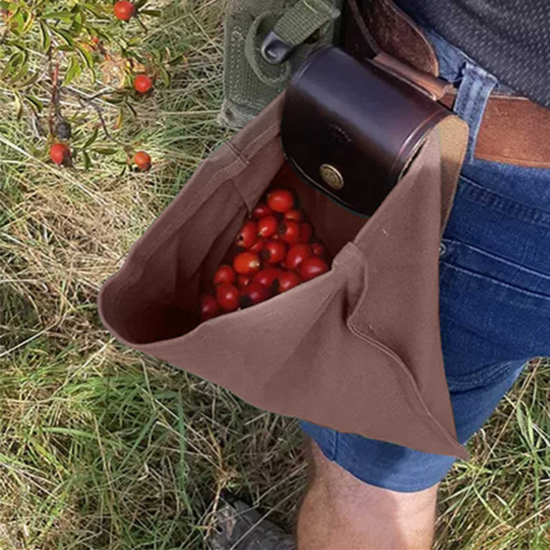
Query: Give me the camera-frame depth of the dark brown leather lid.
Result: 30.6 inches
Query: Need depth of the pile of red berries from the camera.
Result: 35.8 inches
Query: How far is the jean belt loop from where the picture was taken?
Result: 30.2 inches
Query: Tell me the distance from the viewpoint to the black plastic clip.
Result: 34.6 inches
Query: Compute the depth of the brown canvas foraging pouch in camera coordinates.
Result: 30.5 inches
